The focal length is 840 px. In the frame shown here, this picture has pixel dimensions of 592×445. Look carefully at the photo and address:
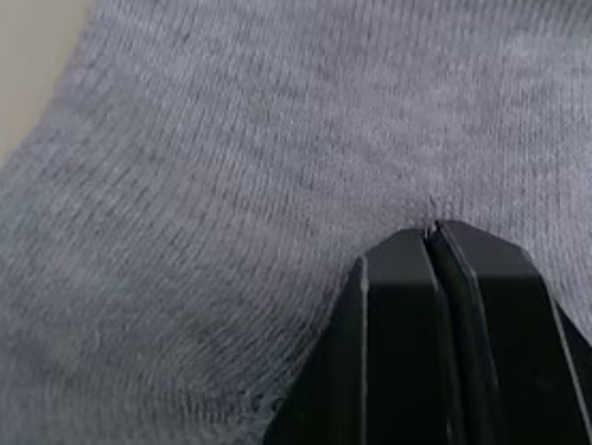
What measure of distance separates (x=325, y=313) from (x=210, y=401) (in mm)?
16

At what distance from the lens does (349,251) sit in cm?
9.4

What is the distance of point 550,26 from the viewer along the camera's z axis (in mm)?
99

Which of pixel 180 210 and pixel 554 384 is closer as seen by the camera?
pixel 554 384

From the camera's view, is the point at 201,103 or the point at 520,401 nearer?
the point at 520,401

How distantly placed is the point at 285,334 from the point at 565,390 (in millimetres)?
36

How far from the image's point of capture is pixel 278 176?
0.309 ft

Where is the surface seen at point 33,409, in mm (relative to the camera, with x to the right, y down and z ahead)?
(-23, 17, 77)

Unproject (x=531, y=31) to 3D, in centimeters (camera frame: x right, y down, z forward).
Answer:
(2.9, -2.3, 10.0)

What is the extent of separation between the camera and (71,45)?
10.2cm

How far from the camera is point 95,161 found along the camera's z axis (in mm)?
89

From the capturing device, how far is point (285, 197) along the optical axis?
9.4 centimetres

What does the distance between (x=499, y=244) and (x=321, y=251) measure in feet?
0.07

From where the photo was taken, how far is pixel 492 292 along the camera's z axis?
0.231 ft

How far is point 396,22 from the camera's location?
0.10 metres

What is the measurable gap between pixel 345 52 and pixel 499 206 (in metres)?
0.03

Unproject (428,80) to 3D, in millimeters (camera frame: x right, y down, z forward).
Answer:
(16, -17, 99)

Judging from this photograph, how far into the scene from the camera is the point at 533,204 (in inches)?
3.79

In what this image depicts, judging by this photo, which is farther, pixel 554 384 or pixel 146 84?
pixel 146 84
